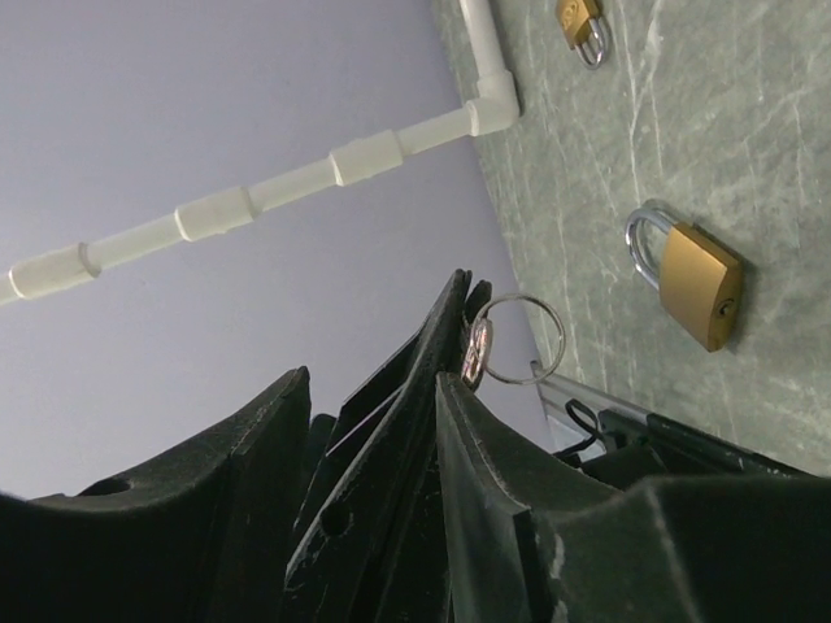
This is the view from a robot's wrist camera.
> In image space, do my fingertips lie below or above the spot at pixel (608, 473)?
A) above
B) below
A)
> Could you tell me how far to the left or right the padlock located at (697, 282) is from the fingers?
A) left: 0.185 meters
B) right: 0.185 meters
B)
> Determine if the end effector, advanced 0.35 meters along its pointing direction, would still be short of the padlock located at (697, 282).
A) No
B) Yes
A)
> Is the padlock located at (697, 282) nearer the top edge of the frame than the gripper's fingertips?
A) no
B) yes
B)
